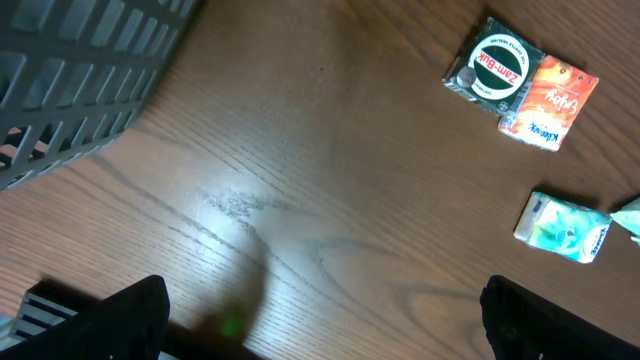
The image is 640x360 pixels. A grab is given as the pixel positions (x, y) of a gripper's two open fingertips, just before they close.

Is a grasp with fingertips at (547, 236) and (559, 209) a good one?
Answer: No

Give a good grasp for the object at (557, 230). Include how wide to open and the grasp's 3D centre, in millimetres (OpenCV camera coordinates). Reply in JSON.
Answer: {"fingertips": [[538, 254], [570, 191]], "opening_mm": 74, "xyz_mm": [246, 45, 341]}

